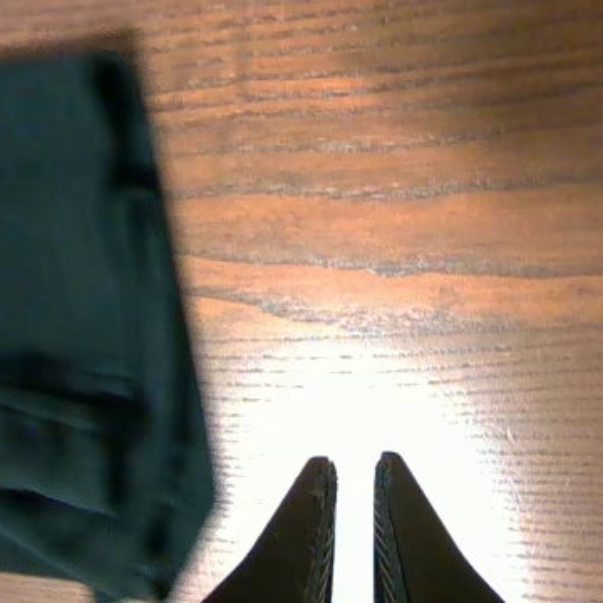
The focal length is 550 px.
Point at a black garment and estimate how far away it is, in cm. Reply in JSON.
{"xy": [17, 453], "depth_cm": 22.9}
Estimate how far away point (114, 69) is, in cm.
19.7
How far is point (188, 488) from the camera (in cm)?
22.1
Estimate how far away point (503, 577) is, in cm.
20.2
